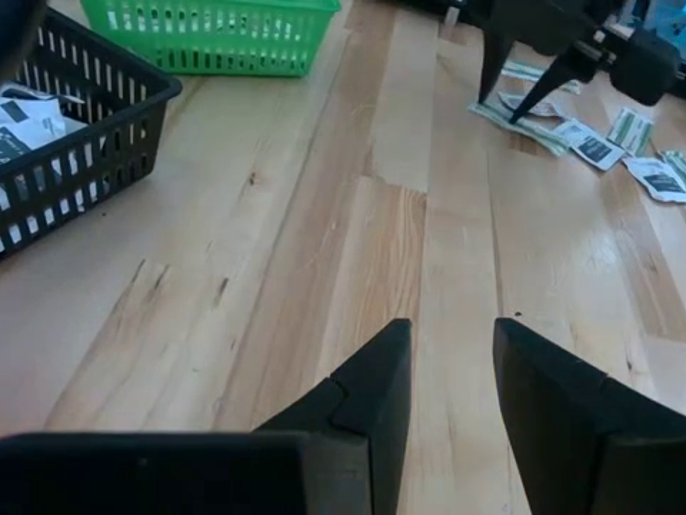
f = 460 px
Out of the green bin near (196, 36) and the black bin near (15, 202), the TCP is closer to the black bin.
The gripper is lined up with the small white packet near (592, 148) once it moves 144 mm right and 12 mm up.
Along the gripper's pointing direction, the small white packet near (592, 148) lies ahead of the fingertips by 315 mm.
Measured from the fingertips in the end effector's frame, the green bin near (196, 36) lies 146 mm left, 90 mm up and 219 mm forward.
